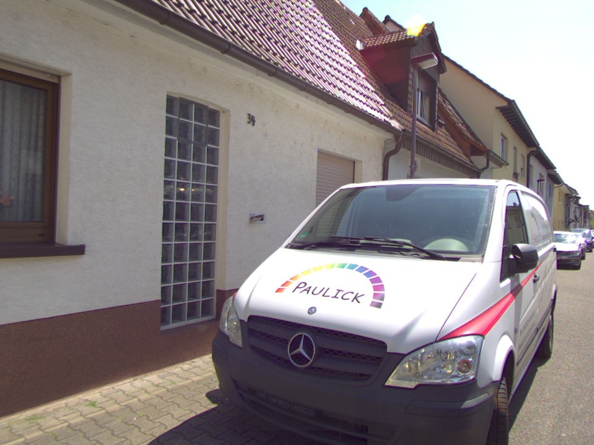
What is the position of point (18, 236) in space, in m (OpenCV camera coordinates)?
(-2.12, 0.10, 3.24)

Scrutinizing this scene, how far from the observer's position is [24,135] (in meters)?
3.52

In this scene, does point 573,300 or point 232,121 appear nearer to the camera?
point 232,121

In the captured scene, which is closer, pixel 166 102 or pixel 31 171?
pixel 31 171

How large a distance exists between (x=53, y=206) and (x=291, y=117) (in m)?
3.33

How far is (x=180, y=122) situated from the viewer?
444 centimetres

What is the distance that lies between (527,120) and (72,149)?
69.5 ft

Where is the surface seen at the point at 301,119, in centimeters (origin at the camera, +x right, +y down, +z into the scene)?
(6, -139, 609)

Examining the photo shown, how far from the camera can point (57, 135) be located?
3434 millimetres

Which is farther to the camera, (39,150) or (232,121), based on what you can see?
(232,121)

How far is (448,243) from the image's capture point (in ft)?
10.6

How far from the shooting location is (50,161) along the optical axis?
11.2ft

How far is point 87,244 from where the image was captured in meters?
3.42

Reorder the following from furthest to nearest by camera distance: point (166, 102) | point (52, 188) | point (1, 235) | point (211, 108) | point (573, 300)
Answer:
point (573, 300) > point (211, 108) > point (166, 102) > point (52, 188) > point (1, 235)

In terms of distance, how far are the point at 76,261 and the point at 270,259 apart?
157cm

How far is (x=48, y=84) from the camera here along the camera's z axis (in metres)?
3.37

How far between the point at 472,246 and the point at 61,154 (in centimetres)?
319

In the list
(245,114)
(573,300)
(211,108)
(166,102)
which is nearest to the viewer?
(166,102)

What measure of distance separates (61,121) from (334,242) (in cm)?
236

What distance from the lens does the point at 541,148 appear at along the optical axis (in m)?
25.9

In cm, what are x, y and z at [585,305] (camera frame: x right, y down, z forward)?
(567, 156, 894)

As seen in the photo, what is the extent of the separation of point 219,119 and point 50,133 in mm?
1906

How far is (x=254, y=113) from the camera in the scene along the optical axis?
5.20 meters
